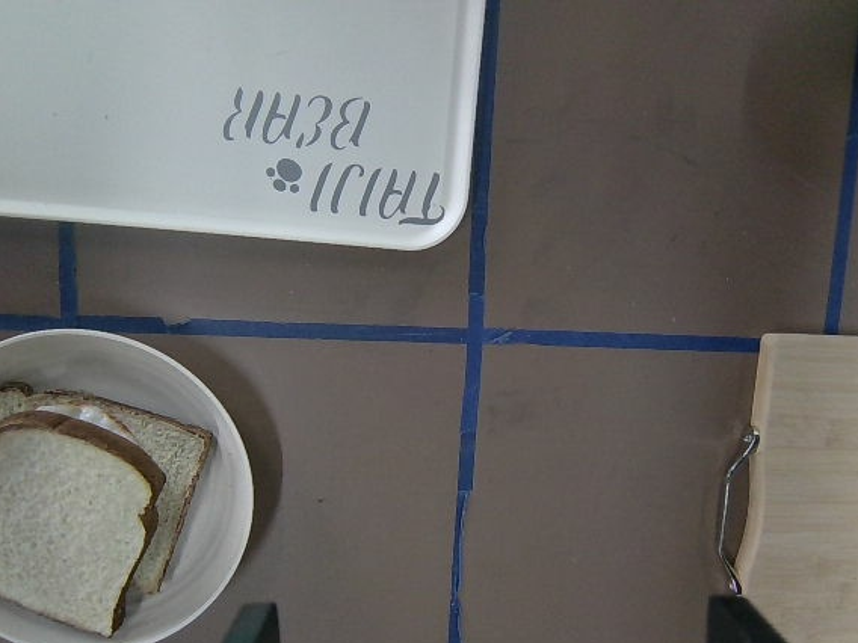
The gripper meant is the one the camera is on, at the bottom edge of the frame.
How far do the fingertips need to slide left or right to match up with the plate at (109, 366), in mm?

Left: 208 millimetres

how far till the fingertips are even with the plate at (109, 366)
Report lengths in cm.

26.1 centimetres

